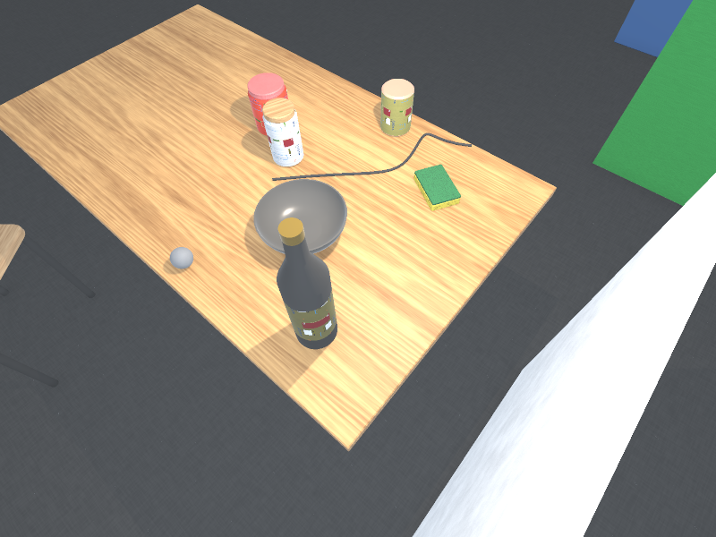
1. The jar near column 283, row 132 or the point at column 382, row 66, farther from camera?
The point at column 382, row 66
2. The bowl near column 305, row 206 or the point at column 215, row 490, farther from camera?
The point at column 215, row 490
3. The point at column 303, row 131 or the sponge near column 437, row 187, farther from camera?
The point at column 303, row 131
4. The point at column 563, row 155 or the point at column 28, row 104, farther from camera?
The point at column 563, row 155
